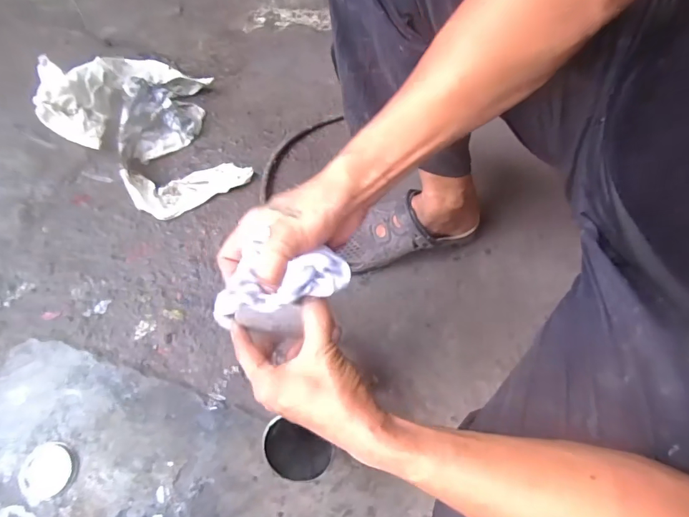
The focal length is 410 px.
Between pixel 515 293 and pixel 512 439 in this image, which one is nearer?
pixel 512 439

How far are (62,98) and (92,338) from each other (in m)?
0.430

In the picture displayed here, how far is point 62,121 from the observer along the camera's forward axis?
72.5 centimetres

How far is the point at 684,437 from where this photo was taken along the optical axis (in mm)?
321

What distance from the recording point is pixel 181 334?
1.999 ft

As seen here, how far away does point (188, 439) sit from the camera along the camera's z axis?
1.821ft

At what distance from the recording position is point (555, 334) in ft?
1.344

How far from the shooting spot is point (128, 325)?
24.44 inches

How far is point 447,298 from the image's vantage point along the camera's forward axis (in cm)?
65.0

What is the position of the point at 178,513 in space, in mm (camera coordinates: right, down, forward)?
(-210, 322, 523)

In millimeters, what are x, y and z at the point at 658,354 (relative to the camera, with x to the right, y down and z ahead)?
(261, 80, 345)

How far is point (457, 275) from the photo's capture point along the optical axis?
2.196 feet

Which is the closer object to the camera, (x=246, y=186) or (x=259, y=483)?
(x=259, y=483)

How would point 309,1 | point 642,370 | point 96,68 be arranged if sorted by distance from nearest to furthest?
point 642,370 → point 96,68 → point 309,1

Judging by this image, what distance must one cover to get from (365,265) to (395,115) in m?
0.345

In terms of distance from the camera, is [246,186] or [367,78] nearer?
[367,78]

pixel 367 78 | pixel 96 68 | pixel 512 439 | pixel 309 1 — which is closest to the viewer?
pixel 512 439

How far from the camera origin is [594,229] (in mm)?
403

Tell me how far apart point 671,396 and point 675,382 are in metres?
0.012

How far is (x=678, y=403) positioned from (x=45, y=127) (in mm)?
951

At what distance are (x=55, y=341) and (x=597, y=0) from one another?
73.2cm

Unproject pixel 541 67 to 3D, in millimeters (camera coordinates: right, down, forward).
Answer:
(147, -142, 310)

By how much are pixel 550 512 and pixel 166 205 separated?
64.9cm
